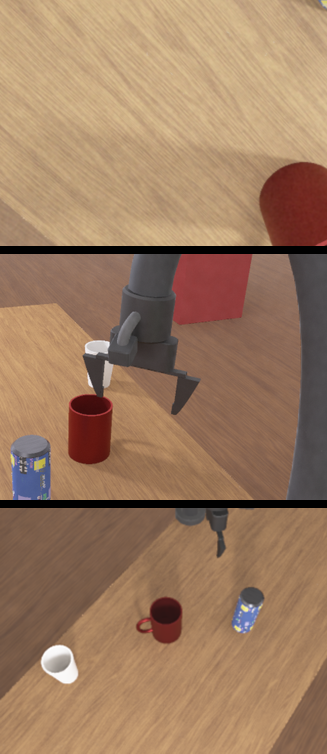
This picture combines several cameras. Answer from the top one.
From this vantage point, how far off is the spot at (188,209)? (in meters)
I'd say 0.33 meters.
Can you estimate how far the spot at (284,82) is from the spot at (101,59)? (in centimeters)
Straight line: 15 centimeters.
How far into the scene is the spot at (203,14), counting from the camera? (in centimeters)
Maybe 27 centimeters.
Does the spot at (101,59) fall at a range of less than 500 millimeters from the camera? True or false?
true
